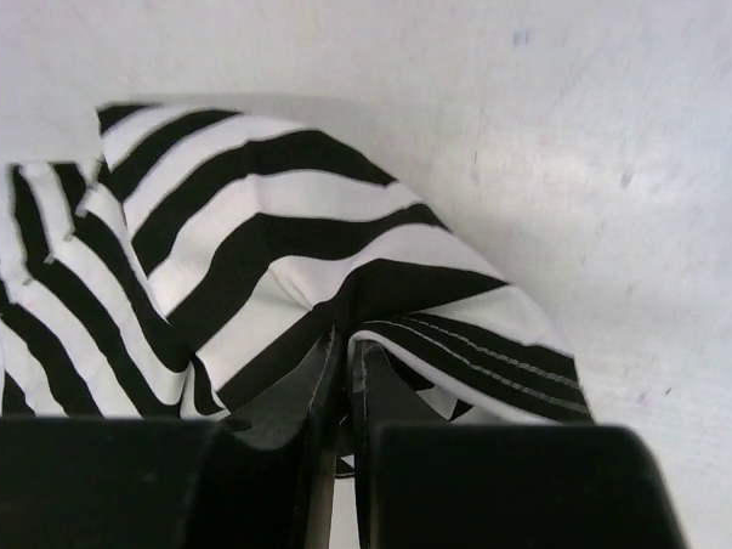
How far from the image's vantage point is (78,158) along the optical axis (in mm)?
280

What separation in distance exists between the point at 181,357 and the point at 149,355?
23 millimetres

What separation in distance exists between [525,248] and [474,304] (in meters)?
0.063

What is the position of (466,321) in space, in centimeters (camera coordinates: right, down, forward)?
(3.6, 1.7, 17.2)

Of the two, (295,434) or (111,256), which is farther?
(111,256)

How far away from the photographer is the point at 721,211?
0.198 m

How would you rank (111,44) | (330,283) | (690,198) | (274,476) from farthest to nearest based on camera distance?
(111,44)
(690,198)
(330,283)
(274,476)

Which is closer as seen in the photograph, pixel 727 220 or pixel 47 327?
pixel 727 220

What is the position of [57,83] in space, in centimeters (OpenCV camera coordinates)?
(-17.9, -11.1, 27.8)

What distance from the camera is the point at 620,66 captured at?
202 millimetres

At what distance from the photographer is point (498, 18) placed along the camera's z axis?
21.3 centimetres

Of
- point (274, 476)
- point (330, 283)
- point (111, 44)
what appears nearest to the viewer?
point (274, 476)

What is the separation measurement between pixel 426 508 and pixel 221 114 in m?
0.204

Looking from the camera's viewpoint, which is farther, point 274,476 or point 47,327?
point 47,327

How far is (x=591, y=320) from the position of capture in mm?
217

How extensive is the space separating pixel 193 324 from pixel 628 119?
20.7cm

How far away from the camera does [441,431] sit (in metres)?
0.035

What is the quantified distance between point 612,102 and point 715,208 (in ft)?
0.205

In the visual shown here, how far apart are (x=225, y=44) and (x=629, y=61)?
0.193 meters

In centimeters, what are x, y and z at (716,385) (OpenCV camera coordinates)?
(15.6, 4.9, 20.6)

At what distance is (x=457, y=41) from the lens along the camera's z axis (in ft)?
0.718

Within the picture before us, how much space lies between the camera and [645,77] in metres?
0.201

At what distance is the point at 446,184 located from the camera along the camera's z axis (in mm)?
227
